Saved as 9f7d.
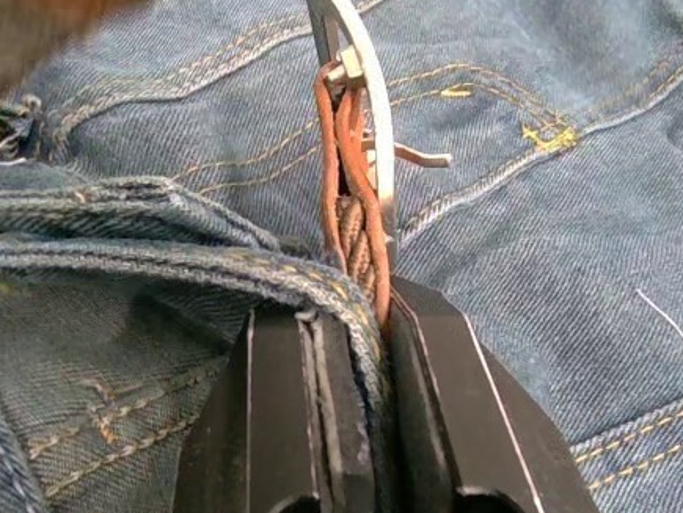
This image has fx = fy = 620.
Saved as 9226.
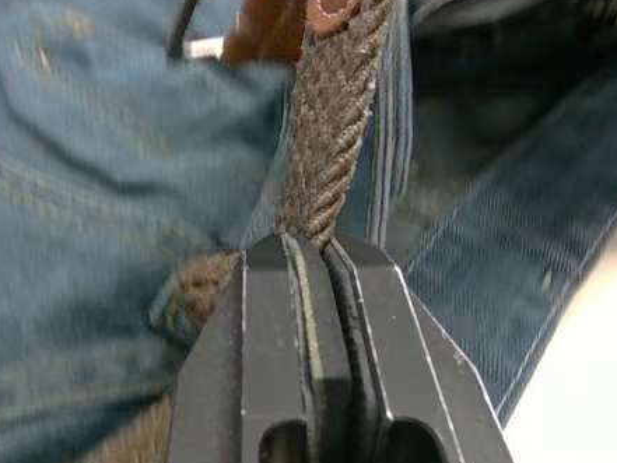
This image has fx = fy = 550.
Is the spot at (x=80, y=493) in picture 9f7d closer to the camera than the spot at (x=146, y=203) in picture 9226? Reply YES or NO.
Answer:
YES
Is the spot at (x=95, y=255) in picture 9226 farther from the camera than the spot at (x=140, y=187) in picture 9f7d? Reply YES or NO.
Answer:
YES
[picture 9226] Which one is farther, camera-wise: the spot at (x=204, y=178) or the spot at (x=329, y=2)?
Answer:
the spot at (x=204, y=178)
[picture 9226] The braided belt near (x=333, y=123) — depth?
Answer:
approximately 9.0 cm
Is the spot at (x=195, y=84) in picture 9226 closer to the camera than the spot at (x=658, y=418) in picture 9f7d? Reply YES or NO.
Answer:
NO
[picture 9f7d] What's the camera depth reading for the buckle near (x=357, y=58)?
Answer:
approximately 9.5 cm
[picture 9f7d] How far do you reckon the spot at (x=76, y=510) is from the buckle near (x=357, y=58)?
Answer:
approximately 8.1 cm
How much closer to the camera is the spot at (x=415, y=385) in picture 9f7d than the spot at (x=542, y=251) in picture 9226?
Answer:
9.4 cm
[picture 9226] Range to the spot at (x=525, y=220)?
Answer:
approximately 16.7 cm
